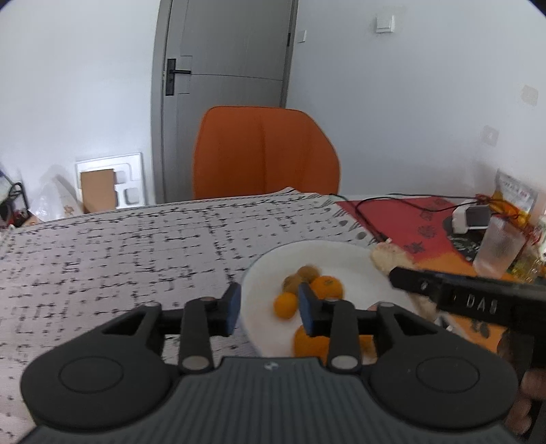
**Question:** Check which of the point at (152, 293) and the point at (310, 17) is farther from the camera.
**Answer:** The point at (310, 17) is further.

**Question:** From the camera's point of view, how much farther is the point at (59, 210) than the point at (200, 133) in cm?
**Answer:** By about 48.0 centimetres.

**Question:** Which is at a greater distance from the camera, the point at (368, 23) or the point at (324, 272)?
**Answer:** My answer is the point at (368, 23).

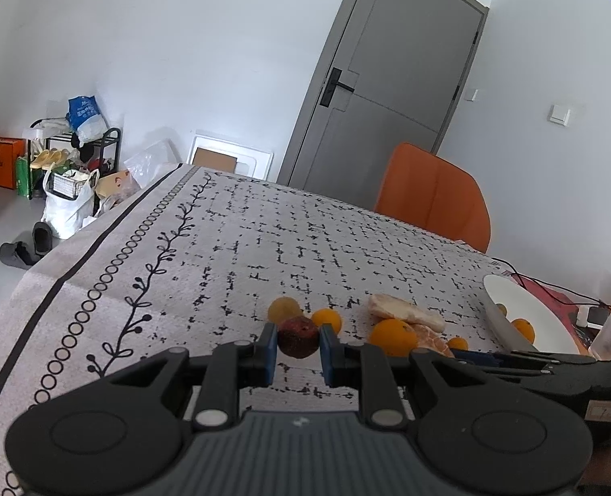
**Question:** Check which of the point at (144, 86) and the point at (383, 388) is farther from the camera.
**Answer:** The point at (144, 86) is further.

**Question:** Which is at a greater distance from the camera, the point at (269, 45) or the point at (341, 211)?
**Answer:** My answer is the point at (269, 45).

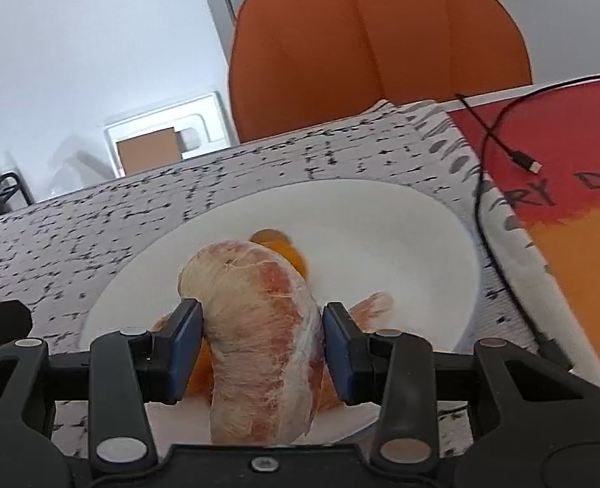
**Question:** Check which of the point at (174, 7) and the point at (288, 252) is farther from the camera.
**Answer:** The point at (174, 7) is further.

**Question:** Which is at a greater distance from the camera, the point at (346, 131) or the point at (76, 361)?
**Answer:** My answer is the point at (346, 131).

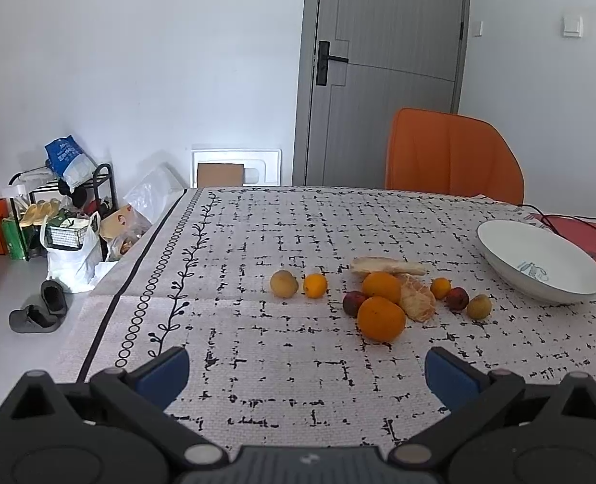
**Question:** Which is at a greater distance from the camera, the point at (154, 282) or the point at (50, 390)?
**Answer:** My answer is the point at (154, 282).

